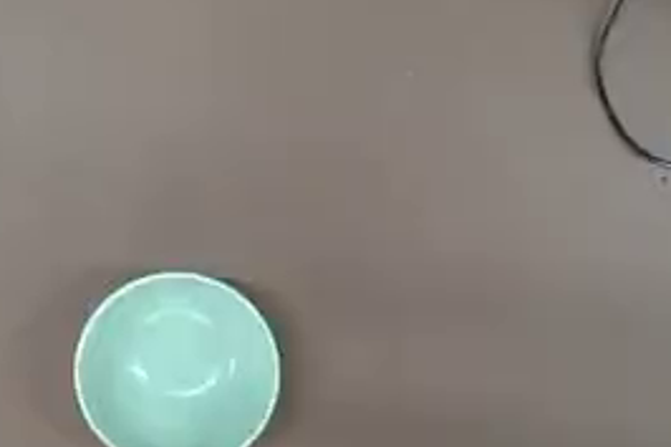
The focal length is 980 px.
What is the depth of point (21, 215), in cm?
61.7
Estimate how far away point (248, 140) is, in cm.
60.9
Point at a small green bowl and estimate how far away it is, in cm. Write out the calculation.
Location: (180, 372)
Endpoints: (74, 373), (278, 373)
Apparent size = 278 - 74 = 204 px
Real size: about 12.7 cm
Depth = focal length * real size / apparent size = 980 * 12.7 / 204 = 61.0 cm
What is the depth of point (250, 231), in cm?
61.7
